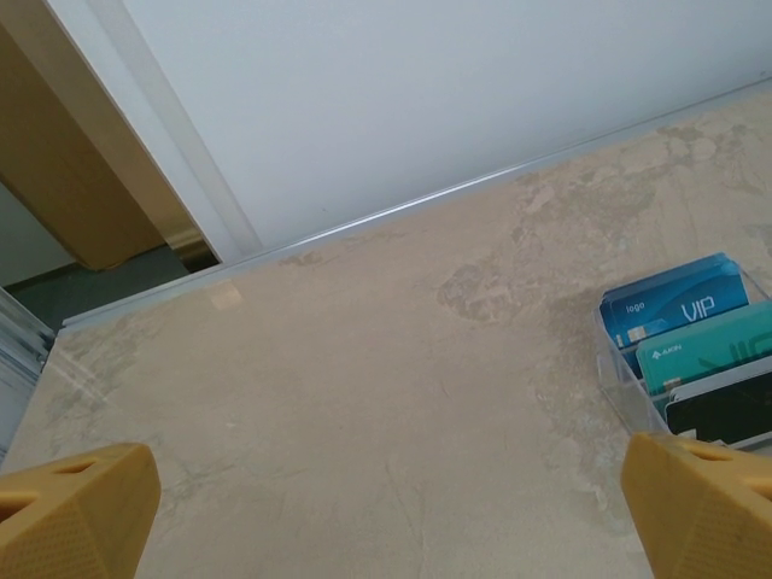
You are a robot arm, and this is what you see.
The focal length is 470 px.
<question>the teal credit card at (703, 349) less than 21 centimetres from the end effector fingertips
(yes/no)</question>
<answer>no</answer>
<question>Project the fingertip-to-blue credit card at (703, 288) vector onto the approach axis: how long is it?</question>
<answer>20.5 centimetres more.</answer>
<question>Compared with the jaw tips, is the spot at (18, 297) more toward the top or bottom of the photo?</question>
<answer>The spot at (18, 297) is closer to the top edge than the jaw tips.</answer>
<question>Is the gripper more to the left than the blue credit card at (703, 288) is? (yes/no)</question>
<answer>yes</answer>
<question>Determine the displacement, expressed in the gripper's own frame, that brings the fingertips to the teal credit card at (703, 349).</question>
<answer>The gripper should go 19.7 centimetres to the right, 8.9 centimetres down and 17.4 centimetres forward.</answer>
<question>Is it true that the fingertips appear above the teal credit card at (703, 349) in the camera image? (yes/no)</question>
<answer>No.</answer>
